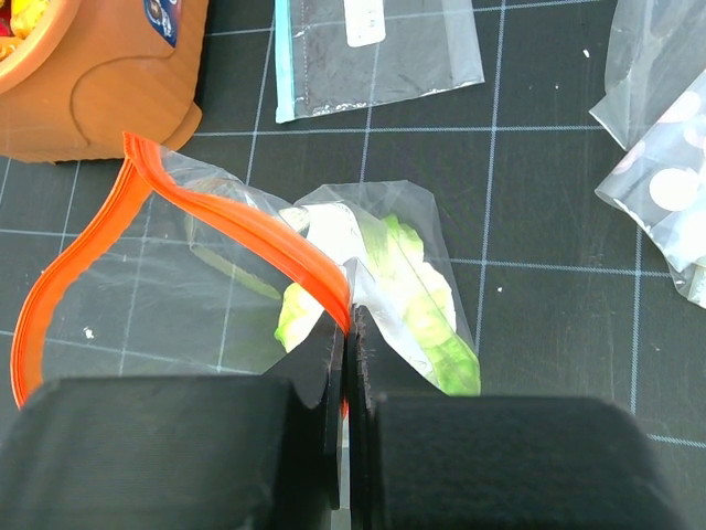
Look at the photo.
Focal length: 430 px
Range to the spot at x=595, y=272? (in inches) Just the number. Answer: 12.0
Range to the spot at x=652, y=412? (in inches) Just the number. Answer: 11.1
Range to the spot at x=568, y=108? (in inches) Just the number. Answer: 12.9
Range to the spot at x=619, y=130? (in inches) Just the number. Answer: 11.3
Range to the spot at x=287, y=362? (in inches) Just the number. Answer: 3.6
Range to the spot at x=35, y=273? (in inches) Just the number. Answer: 17.7
